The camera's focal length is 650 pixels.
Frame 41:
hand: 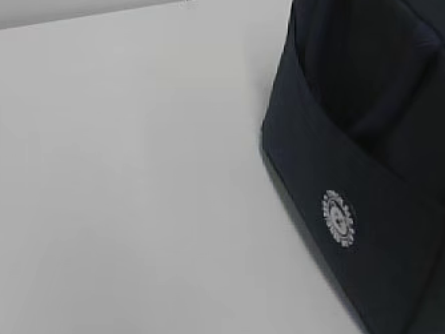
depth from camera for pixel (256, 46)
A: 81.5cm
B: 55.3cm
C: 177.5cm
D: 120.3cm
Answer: B
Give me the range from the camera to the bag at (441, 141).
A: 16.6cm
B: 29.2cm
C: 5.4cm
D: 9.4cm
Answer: B
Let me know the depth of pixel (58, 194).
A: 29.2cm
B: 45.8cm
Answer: B
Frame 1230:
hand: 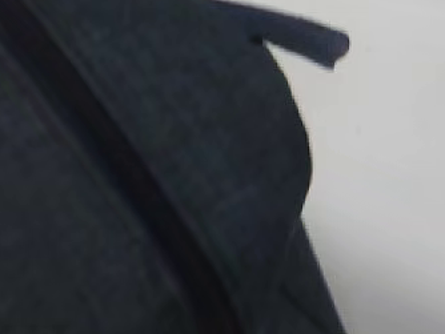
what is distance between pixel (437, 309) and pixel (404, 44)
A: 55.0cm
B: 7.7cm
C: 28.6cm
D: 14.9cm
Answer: D
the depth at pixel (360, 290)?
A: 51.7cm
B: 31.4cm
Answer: B
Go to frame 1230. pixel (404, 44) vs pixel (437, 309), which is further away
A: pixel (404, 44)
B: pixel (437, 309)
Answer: A
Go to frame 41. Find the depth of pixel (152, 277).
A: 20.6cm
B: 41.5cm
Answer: B
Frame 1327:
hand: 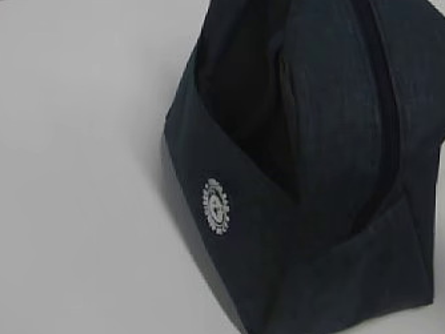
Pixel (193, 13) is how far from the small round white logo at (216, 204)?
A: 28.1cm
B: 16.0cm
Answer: A
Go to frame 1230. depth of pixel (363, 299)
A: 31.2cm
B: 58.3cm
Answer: A
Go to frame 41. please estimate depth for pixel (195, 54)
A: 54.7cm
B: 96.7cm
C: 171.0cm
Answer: A
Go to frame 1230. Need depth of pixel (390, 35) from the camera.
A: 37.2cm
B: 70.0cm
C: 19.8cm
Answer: A
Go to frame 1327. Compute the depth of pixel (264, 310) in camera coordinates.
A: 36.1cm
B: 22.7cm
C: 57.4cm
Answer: A
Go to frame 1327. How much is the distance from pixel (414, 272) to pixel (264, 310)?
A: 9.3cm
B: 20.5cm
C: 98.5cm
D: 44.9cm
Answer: A
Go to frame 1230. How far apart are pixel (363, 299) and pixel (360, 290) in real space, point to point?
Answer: 0.4cm
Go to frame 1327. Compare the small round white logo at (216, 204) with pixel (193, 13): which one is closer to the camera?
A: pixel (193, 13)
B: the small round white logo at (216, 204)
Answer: B
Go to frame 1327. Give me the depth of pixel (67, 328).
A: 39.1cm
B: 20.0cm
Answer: A
